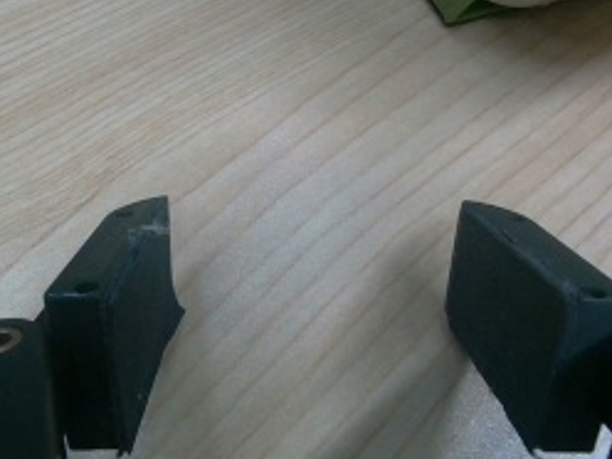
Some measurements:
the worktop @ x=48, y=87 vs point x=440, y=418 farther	the worktop @ x=48, y=87
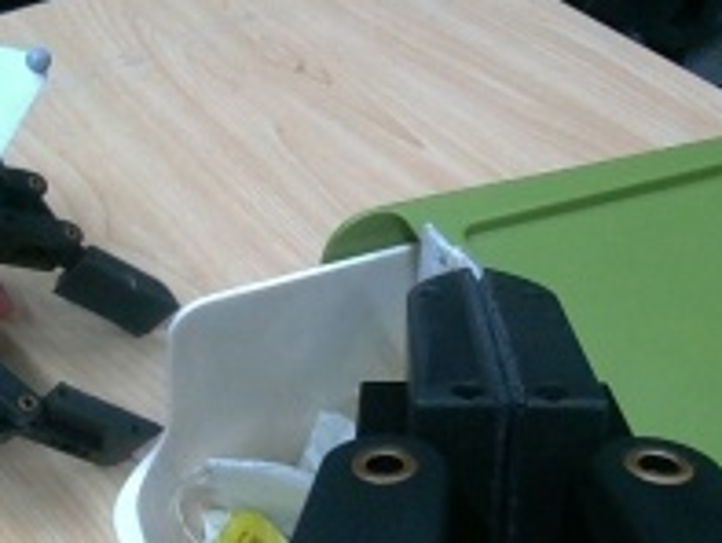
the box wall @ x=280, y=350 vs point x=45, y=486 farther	point x=45, y=486
